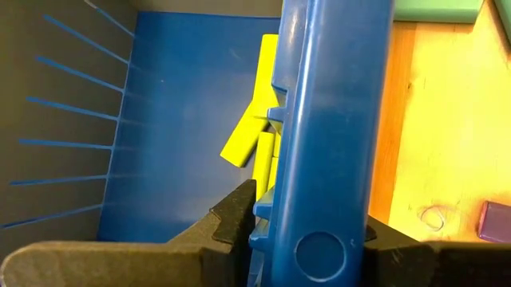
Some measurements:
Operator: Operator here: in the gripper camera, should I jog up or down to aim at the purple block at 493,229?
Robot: Down.
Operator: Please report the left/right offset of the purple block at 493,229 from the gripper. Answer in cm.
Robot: 13.7 centimeters right.
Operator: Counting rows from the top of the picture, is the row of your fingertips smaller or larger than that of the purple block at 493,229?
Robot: Smaller.
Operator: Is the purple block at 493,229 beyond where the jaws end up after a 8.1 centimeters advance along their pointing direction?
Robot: No.
